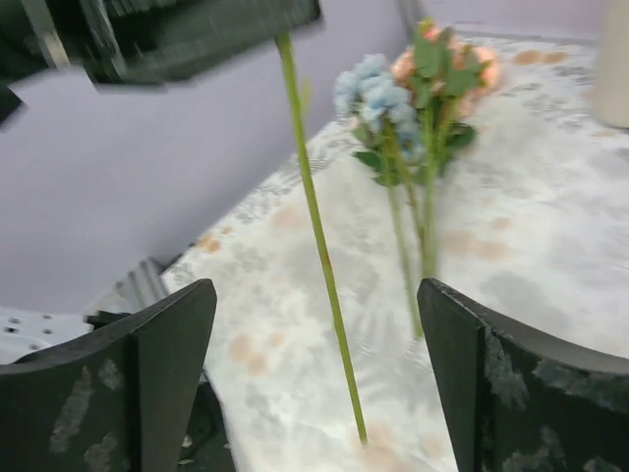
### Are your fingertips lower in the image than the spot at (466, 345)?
No.

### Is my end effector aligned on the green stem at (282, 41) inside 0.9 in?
No.

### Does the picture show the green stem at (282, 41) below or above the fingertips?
Above.

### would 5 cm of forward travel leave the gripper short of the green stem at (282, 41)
Yes.

